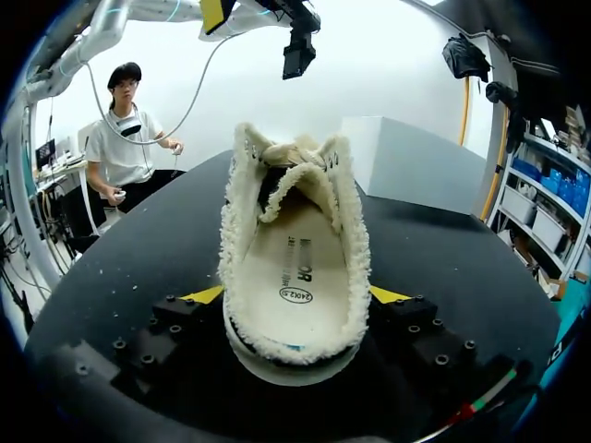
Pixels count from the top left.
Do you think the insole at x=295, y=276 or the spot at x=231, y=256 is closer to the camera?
Should be the spot at x=231, y=256.
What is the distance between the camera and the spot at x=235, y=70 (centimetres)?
That's 107.8 centimetres.
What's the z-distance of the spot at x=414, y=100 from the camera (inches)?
It's 43.9 inches away.
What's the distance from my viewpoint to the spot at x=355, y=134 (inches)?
It's 16.3 inches away.
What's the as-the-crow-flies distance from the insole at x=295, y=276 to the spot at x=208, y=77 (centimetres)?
The distance is about 163.7 centimetres.
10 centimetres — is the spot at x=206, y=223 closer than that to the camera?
No
